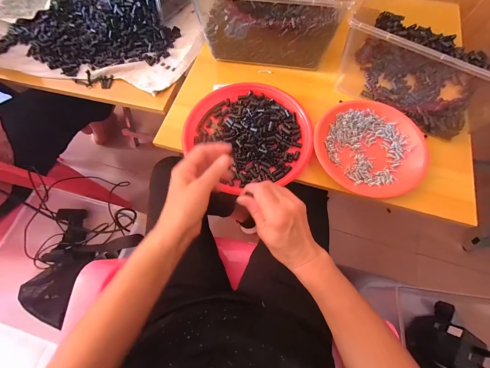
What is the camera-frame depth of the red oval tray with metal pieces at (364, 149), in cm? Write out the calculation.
Edges: (314, 149), (428, 149)
Real size parallel to the image plane: about 21.6 cm
Size in pixels = 428 - 314 = 114 px
Focal length: about 210 px
Depth = focal length * real size / size in pixels = 210 * 21.6 / 114 = 39.8 cm
